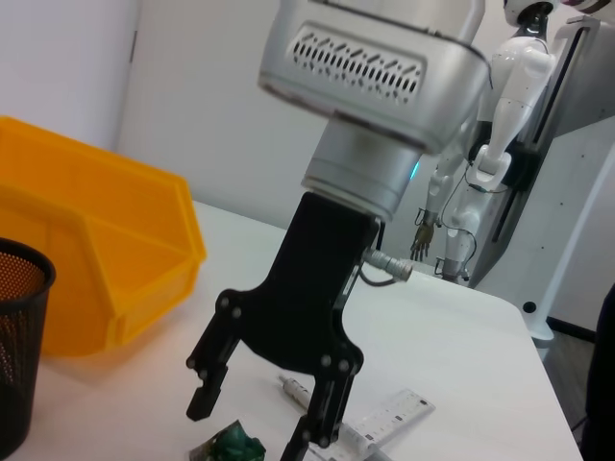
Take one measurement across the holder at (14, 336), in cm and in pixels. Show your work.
True size ≈ 11.2 cm
Edges: (27, 246), (27, 435)
Size in the image = 435 − 246 = 189 px
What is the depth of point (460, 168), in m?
2.306
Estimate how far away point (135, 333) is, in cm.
42.5
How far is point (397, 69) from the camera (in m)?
0.241
